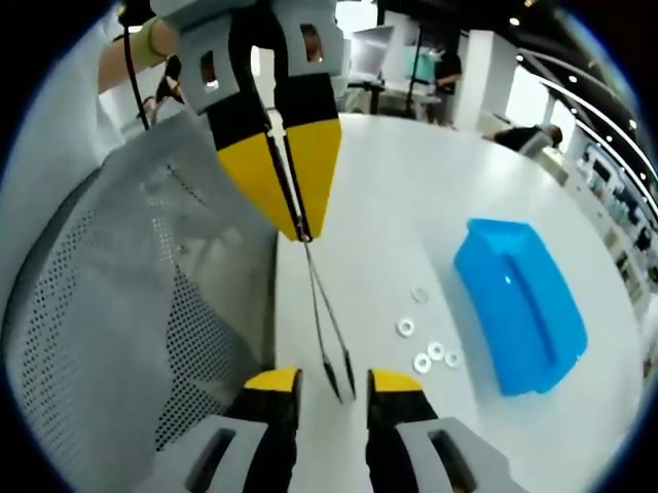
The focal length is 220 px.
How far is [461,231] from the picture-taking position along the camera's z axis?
24.3 cm

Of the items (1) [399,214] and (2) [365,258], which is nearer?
(2) [365,258]

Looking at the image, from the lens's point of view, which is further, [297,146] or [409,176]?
[409,176]

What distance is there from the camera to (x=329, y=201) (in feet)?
0.869

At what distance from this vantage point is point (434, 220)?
0.830 feet

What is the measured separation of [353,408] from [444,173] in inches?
15.77

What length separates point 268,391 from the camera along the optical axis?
74mm

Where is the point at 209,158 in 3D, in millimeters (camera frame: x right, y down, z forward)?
(-113, -98, 162)

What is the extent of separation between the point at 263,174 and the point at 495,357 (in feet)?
0.712

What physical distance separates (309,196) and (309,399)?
132mm

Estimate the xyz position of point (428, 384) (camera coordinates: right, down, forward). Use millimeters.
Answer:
(75, 93, 137)

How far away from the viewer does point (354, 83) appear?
0.510 m

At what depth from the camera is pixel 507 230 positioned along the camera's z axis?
0.187 meters

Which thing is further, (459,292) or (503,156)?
(503,156)

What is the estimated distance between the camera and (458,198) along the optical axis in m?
0.292

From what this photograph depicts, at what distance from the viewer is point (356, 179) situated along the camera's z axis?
0.302 m

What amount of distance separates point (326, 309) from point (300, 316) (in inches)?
0.86

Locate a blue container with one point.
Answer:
[519, 309]
